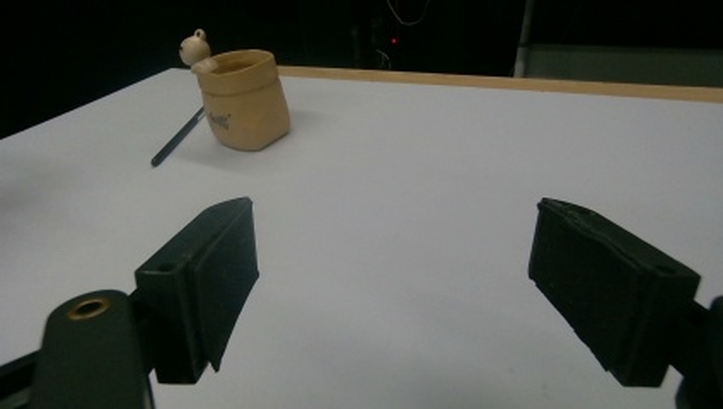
Operator: If the image were rotated 180 degrees, which side would the tan pot at (x=244, y=99) be on, right or left? Return JSON.
Robot: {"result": "right"}
Operator: If the wrist turned the camera away from the tan pot at (x=244, y=99), would it be turning right or left? Return JSON.
Robot: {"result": "right"}
